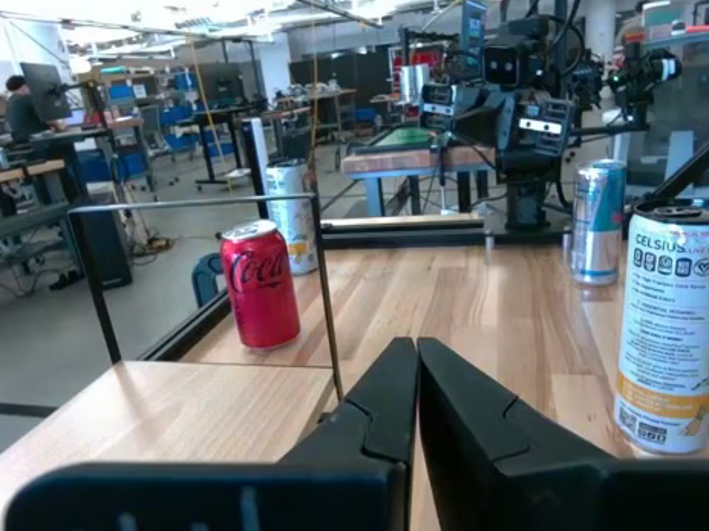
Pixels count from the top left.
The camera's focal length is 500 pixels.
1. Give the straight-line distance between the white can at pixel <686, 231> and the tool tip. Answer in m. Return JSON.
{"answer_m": 0.226}
